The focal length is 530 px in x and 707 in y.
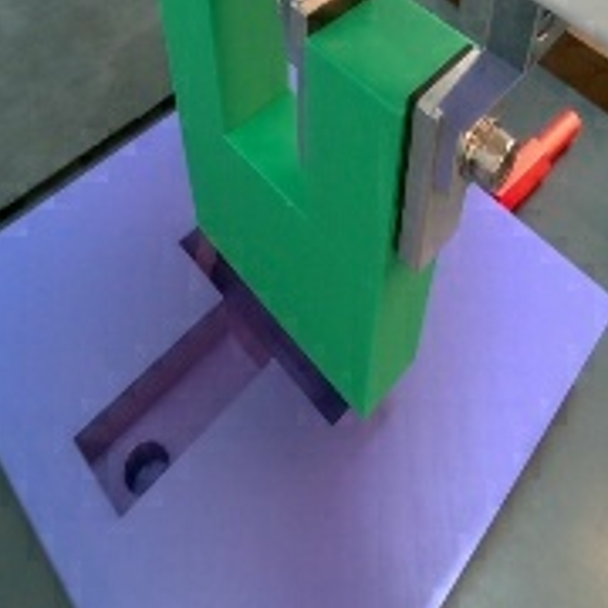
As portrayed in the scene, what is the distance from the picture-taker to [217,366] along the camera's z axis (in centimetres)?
25.2

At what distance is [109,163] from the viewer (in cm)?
28.4

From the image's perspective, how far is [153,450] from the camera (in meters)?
0.239

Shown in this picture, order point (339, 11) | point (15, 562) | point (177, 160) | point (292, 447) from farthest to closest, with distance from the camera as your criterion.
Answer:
1. point (177, 160)
2. point (15, 562)
3. point (292, 447)
4. point (339, 11)

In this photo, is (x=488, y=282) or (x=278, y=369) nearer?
(x=278, y=369)

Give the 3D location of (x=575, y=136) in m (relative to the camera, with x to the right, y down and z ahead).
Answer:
(0.200, -0.092, 0.373)

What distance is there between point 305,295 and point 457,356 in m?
0.082

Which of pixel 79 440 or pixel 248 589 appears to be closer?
pixel 248 589

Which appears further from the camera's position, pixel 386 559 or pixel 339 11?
pixel 386 559

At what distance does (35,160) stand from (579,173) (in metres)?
0.365

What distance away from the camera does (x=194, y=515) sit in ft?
0.647

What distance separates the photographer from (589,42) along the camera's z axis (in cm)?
38.1

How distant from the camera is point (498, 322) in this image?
0.769 feet

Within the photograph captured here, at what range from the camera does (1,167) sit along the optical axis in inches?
13.22

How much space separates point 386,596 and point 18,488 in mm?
138

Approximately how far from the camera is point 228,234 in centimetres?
21.1

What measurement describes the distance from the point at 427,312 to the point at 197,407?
0.108 m

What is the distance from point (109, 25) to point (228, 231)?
220mm

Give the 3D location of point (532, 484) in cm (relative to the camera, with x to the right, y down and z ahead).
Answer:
(11.3, 6.7, 25.5)

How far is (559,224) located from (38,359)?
30.4 cm

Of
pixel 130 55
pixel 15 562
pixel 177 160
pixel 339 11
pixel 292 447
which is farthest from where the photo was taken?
pixel 130 55

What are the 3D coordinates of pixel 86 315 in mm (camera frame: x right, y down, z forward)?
(-95, 4, 239)

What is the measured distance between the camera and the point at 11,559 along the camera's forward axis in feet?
0.799
